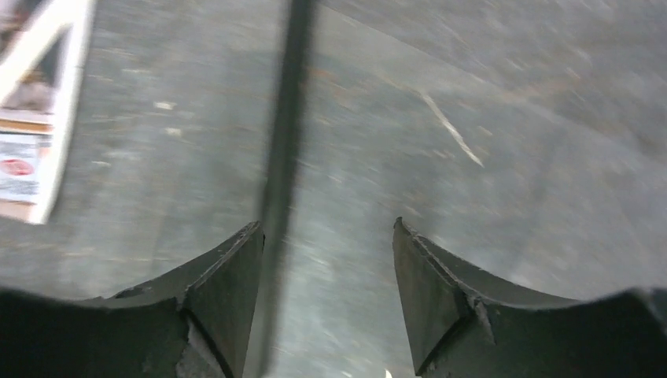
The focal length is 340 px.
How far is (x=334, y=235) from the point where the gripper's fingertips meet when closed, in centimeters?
10.8

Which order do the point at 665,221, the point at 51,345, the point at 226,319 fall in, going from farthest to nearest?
1. the point at 665,221
2. the point at 226,319
3. the point at 51,345

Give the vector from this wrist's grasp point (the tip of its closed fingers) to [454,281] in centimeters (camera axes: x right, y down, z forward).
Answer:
(3.1, 0.5, -6.8)

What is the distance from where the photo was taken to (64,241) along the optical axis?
297 mm

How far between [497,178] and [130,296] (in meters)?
0.232

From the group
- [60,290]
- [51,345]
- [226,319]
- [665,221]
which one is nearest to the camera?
[51,345]

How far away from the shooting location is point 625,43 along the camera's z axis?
227 mm

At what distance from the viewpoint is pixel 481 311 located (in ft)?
0.203

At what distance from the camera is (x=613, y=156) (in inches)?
8.86

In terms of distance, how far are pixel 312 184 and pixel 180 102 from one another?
133 mm

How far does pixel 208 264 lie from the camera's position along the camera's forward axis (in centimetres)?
9.5

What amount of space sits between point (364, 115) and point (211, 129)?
124mm

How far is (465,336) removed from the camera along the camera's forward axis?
7.0 centimetres

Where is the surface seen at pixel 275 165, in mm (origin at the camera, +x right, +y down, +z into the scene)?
(-44, -19, 266)

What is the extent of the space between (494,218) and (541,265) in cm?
4.4

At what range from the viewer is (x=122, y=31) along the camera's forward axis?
29.5 centimetres

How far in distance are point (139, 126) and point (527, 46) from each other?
310mm

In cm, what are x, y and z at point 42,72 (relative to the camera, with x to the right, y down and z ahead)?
(-26.2, -10.7, 30.6)

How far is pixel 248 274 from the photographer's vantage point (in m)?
0.121

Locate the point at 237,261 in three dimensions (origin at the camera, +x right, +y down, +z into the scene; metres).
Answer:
(-0.029, 0.022, 0.106)

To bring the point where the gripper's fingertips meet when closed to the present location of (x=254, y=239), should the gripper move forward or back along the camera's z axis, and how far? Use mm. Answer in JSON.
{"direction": "back", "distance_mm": 22}

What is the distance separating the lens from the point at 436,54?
0.248m

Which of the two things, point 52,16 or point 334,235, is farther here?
point 52,16

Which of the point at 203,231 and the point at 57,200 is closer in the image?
the point at 203,231

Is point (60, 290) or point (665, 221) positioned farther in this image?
point (60, 290)

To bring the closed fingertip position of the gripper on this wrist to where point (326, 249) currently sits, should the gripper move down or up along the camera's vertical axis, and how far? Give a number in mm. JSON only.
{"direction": "down", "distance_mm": 28}

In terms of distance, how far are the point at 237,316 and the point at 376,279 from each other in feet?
0.518
